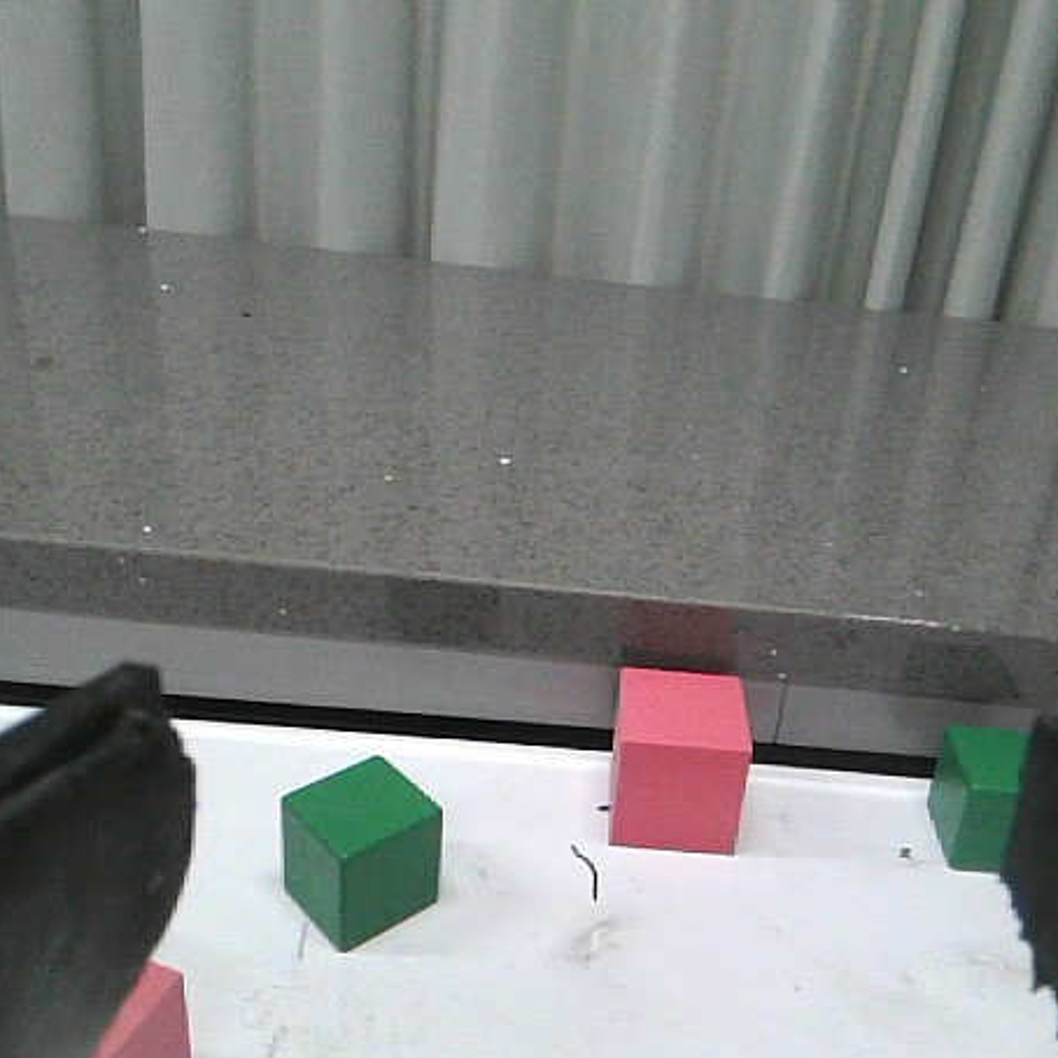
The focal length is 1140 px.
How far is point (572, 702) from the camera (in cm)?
59.1
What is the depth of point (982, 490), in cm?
72.9
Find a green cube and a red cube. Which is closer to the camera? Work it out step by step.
Green cube: at (360, 833), depth ≈ 45.6 cm
Red cube: at (681, 746), depth ≈ 50.8 cm
Comparison: 45.6 < 50.8
Closer to the camera: green cube
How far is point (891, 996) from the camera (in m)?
0.473
